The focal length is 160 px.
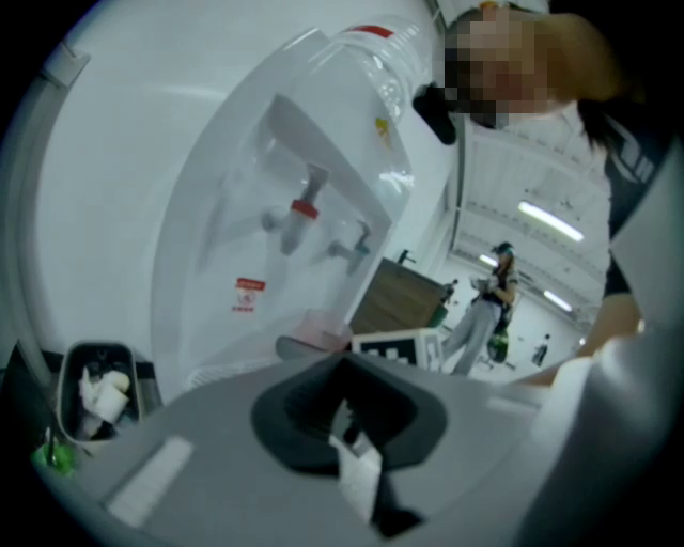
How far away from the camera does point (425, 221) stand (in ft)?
5.232

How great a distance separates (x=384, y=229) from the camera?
28.0 centimetres

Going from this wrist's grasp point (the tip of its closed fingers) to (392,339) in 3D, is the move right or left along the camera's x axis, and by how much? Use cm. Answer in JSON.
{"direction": "right", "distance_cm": 3.4}

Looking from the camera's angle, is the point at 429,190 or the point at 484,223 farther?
the point at 484,223

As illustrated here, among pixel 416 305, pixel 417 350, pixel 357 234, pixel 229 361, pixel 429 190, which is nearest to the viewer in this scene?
pixel 417 350

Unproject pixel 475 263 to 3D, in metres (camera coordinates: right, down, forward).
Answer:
(4.517, -0.346, 4.632)

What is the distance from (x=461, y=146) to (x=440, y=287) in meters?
2.453

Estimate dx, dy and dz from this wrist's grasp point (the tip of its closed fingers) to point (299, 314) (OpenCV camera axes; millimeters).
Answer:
(-77, 12, 136)

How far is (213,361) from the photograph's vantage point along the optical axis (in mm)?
157

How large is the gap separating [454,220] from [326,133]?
15.472 feet

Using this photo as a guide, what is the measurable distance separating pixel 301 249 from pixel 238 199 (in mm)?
95

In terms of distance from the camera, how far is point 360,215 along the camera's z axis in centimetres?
25.6

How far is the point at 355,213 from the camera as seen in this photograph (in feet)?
0.802

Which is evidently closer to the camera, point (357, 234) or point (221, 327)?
point (221, 327)

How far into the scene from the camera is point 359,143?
150 millimetres

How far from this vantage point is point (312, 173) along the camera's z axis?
0.375ft

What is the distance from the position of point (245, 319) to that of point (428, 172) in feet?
5.110

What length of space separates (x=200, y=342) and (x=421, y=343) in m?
0.226

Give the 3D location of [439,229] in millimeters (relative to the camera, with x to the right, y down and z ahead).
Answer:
(2113, -972, 3164)

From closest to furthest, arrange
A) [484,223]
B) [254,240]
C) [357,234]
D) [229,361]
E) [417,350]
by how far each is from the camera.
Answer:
[417,350]
[254,240]
[229,361]
[357,234]
[484,223]

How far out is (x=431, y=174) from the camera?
1205mm

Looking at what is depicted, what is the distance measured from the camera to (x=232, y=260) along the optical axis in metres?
0.140

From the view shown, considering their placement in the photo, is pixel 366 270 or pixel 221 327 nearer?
pixel 221 327

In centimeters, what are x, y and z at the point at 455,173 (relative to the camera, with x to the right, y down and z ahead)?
(178.2, -158.6, 200.8)

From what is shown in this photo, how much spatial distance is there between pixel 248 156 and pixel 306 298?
194 mm

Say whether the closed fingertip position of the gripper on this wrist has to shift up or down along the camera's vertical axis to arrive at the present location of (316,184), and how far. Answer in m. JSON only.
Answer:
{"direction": "up", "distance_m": 0.125}

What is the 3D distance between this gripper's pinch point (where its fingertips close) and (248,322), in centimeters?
14.5
